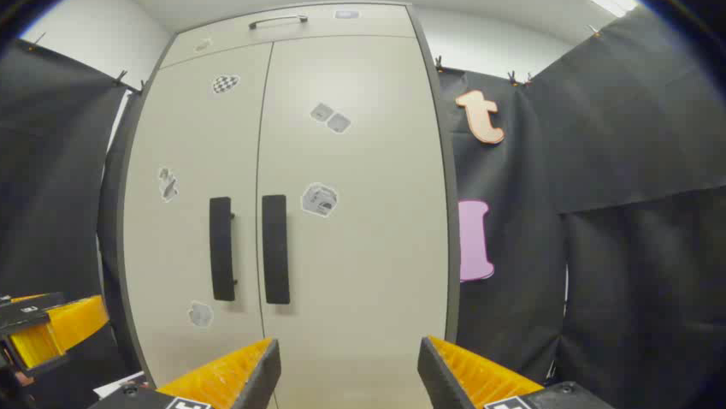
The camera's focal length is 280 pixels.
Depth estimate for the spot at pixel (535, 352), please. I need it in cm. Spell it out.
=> Eighty-five centimetres.
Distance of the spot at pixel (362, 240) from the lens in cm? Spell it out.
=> Thirty-five centimetres.
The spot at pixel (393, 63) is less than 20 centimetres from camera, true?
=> No.
